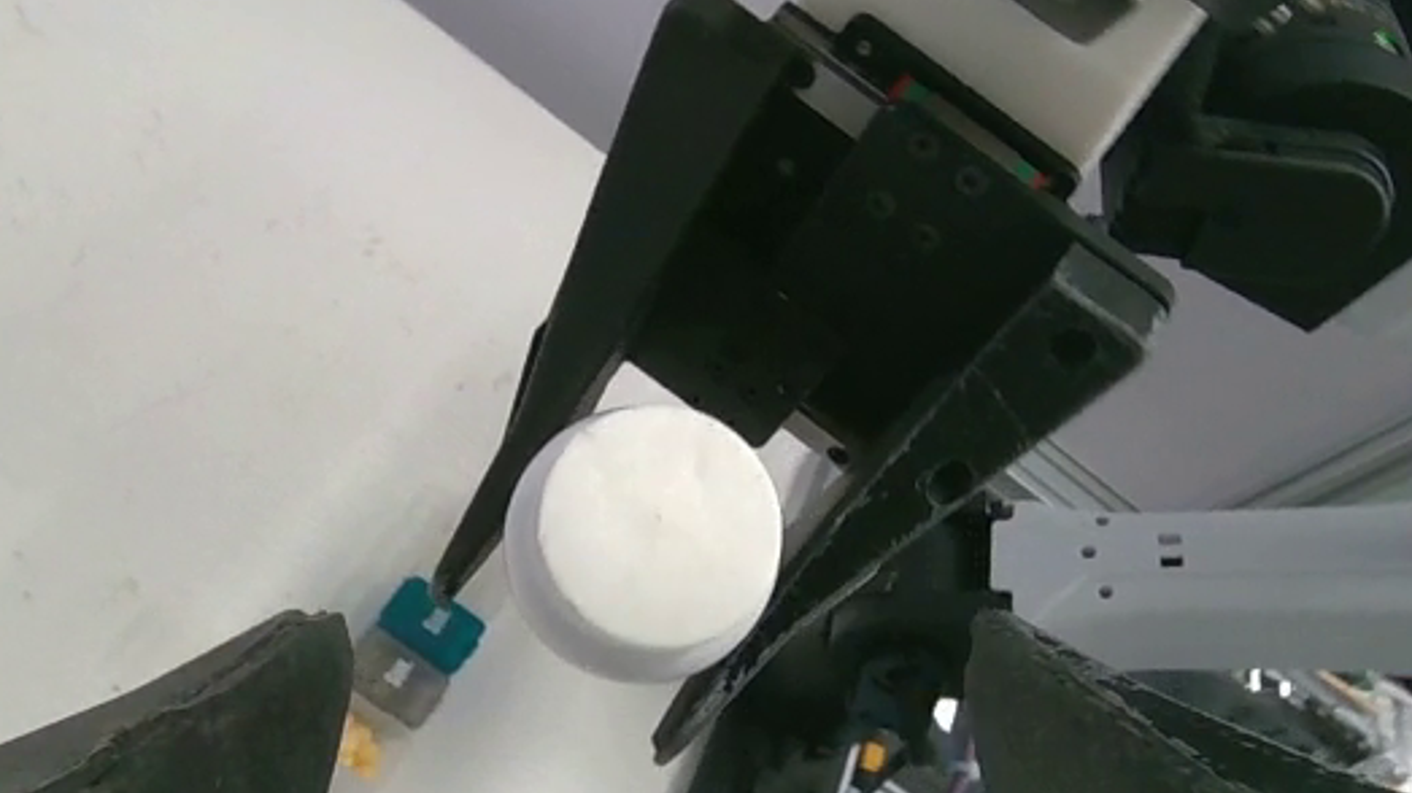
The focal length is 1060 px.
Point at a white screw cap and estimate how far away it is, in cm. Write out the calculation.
Location: (641, 548)
Endpoints: (506, 543), (781, 543)
Span in the image = 781 - 506 = 275 px
Physical span: about 4.3 cm
Depth = focal length * physical span / span in the image = 1060 * 4.3 / 275 = 16.6 cm
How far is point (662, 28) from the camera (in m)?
0.174
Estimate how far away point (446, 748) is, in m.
0.434
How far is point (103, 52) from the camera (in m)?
0.508
